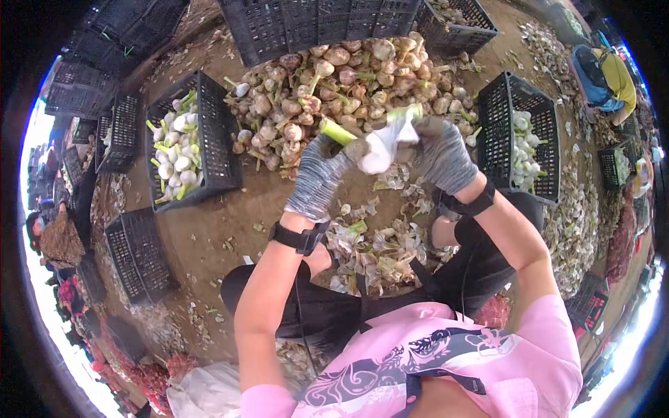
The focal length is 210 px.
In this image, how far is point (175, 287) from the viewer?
2.819 feet

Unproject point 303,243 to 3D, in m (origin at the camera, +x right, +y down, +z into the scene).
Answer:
(-0.055, 0.040, 0.285)

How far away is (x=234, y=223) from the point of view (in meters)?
0.759

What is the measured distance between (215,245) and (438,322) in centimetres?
84.1

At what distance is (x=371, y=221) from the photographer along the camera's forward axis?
75.2cm

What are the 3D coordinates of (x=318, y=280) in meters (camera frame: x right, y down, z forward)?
(-0.091, 0.238, 0.741)

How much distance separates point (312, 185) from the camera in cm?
25.5

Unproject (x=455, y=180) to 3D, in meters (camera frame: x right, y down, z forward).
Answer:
(0.147, -0.044, 0.251)

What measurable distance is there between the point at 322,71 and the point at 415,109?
34.0cm

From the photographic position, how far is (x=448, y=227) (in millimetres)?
663

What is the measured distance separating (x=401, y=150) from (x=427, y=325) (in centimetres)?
27.2

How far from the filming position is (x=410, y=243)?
707mm

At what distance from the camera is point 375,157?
10.30 inches

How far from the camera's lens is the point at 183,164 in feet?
1.728

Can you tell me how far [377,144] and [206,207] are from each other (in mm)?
792

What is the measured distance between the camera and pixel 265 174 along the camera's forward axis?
2.464ft
